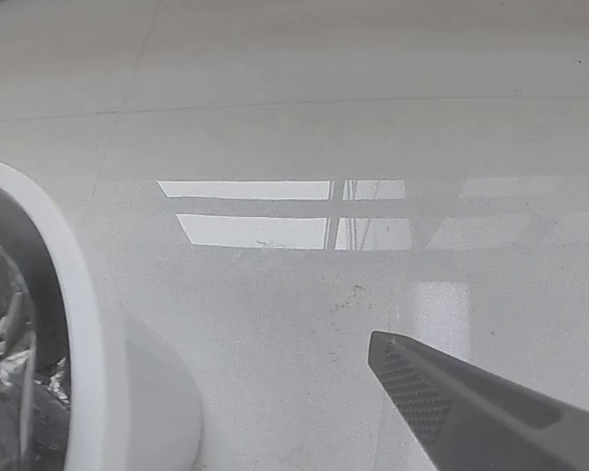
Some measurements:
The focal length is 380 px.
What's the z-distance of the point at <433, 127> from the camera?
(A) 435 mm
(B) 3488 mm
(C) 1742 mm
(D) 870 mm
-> A
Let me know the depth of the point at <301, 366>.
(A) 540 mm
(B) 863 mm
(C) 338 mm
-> C
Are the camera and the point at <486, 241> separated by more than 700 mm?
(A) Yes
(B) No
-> B
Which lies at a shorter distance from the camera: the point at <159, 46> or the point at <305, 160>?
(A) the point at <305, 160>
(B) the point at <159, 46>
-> A
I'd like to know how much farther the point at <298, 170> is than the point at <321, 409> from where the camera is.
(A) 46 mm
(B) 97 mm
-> B
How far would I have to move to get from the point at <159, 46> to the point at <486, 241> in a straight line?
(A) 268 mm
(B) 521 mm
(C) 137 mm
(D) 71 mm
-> B
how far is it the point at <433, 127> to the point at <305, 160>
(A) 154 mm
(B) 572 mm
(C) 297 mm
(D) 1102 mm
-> A
